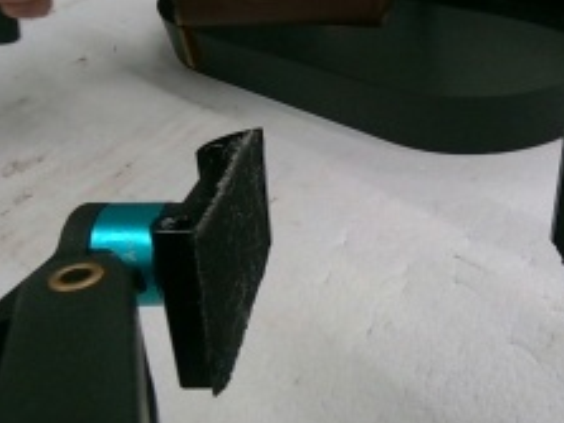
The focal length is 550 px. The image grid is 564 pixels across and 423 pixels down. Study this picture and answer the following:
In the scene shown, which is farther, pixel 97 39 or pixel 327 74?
pixel 97 39

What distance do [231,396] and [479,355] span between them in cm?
7.8

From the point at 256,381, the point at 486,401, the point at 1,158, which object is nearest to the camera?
the point at 486,401

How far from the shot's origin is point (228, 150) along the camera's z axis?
102 millimetres

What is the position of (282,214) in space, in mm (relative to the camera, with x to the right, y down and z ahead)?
(1, 1, 232)

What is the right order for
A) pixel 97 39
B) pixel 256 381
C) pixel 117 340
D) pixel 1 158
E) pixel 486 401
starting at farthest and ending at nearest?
pixel 97 39, pixel 1 158, pixel 256 381, pixel 486 401, pixel 117 340

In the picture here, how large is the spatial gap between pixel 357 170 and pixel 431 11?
0.514 feet

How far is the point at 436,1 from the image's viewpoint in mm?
344

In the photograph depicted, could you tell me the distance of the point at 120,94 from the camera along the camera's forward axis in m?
0.345

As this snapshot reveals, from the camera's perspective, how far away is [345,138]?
0.854ft

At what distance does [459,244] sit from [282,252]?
0.068m

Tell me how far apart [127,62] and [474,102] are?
0.814 feet

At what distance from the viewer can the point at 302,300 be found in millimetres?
196

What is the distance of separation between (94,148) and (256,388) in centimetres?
18.0

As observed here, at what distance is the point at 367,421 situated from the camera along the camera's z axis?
15.7 cm

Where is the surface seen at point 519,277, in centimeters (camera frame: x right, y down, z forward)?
(8.1, 2.3, 17.8)

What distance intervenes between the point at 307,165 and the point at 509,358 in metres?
0.127

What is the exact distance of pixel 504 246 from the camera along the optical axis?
7.46 inches

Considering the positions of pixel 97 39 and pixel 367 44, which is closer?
pixel 367 44

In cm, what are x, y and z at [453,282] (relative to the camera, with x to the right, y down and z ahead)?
(6.0, 2.5, 18.5)

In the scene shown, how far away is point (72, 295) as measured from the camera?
0.241 feet

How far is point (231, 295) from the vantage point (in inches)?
3.57

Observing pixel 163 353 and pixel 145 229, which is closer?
pixel 145 229
